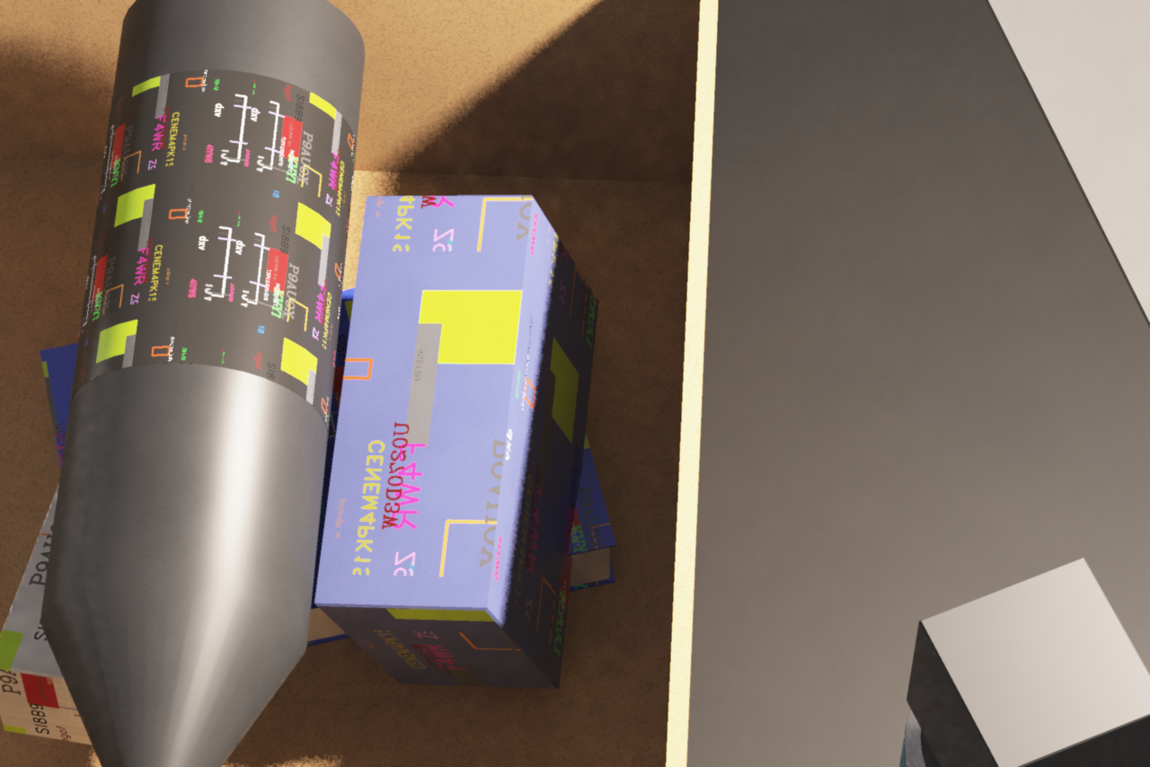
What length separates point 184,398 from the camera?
114.5 cm

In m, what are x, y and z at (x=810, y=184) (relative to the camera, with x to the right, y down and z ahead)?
(0.093, -0.078, 1.379)

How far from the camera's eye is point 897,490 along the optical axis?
4.289 ft

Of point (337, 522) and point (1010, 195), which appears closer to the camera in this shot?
point (337, 522)

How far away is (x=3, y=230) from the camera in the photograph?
136.9 cm

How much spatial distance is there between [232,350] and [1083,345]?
35.8 centimetres

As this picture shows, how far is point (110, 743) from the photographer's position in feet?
3.68

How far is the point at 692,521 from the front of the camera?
3.633ft

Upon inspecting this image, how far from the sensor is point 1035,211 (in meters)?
1.37

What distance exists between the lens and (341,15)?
124.0 centimetres

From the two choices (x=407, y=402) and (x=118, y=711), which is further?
(x=407, y=402)

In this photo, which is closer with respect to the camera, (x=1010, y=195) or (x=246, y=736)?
(x=246, y=736)

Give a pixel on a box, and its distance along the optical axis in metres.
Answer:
(459,443), 1.183 metres

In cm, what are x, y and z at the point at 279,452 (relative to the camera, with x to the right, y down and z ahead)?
(-9.7, 2.3, 115.2)

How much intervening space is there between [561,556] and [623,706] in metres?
0.06

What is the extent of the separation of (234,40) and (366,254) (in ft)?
0.28

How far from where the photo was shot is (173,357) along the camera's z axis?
1152mm

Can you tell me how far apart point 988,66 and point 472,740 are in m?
0.36
